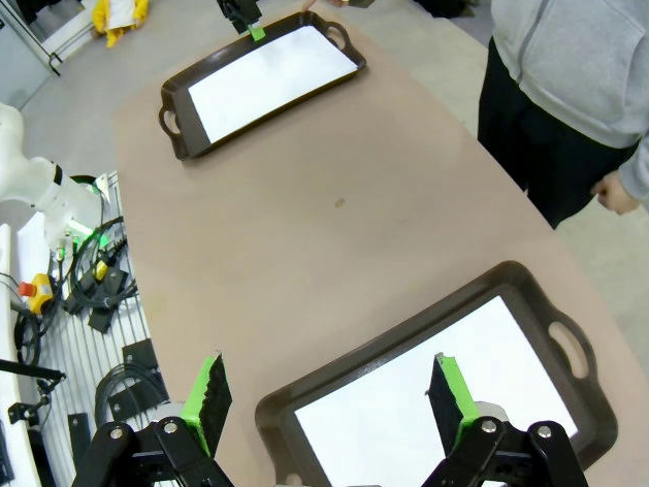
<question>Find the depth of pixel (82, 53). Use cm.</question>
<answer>282.5 centimetres</answer>
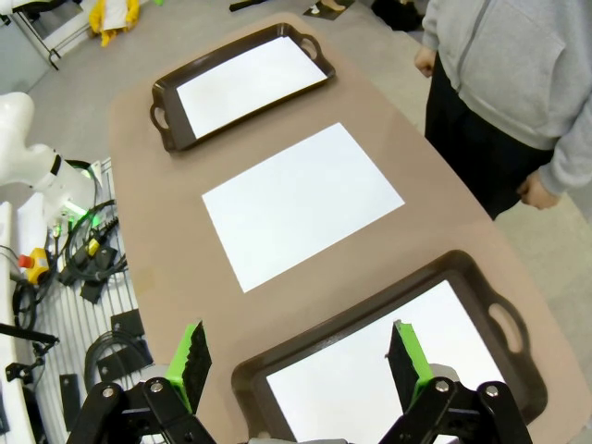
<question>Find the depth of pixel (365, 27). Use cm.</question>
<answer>176.7 centimetres</answer>
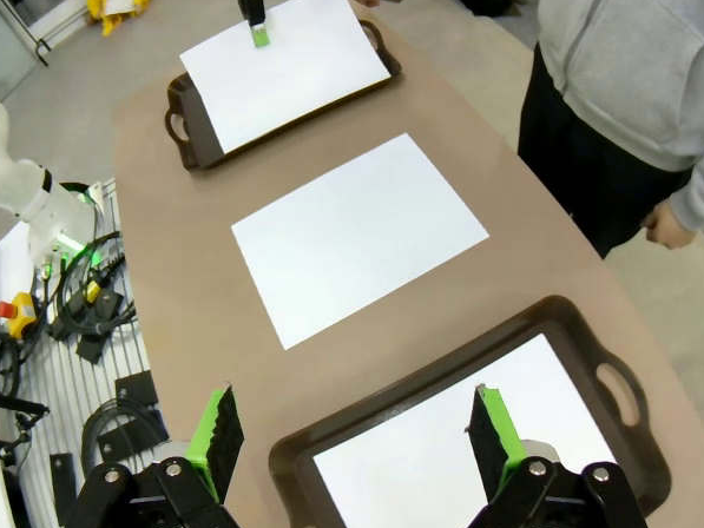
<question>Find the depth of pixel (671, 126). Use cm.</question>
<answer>37.3 centimetres</answer>
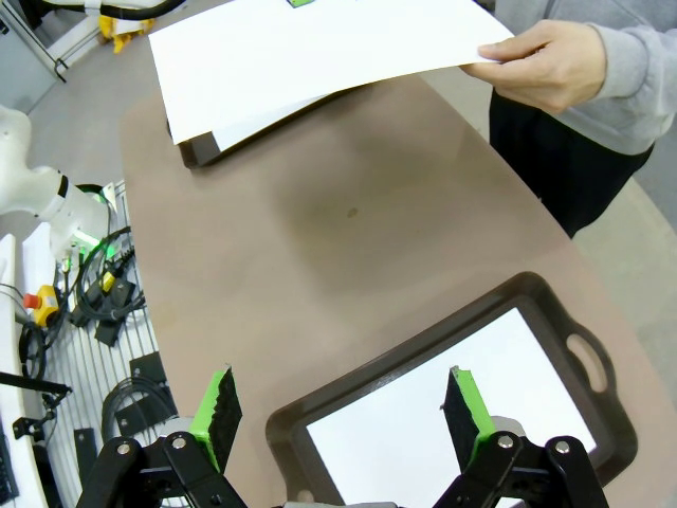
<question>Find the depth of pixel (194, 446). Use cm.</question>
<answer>10.0 centimetres</answer>
